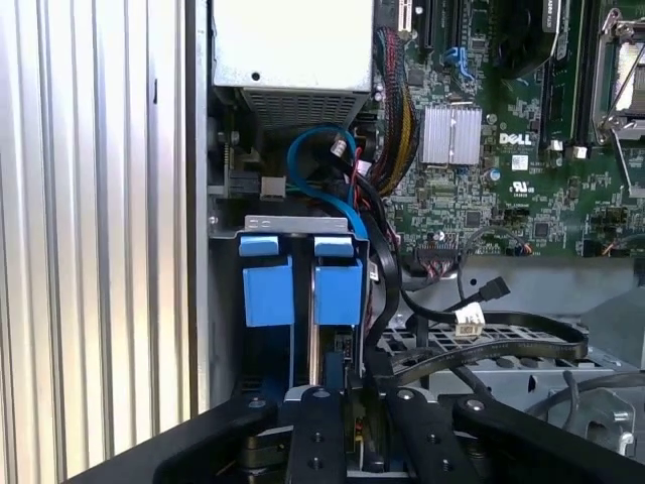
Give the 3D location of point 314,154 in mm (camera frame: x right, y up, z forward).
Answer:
(-5, 56, 243)

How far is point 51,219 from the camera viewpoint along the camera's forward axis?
1.020ft

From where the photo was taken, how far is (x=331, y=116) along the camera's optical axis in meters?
0.20

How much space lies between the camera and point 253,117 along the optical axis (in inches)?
7.87

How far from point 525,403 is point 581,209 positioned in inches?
6.65

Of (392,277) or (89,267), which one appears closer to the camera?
(392,277)

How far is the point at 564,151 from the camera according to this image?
0.29 metres

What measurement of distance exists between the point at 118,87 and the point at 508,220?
0.32m

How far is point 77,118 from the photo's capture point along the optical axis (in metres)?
0.31

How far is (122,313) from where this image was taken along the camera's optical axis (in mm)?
324

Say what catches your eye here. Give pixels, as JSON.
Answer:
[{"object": "blue cable", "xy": [292, 159]}, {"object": "white plug", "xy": [468, 320]}]

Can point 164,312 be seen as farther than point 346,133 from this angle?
Yes

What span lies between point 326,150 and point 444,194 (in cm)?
11.9

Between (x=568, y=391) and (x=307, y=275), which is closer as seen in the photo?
(x=307, y=275)

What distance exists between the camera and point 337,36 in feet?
0.51

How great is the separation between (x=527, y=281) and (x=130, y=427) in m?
0.36

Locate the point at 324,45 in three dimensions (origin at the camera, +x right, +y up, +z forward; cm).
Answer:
(0.0, 7.8, 15.4)

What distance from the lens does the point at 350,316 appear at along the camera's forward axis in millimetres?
176
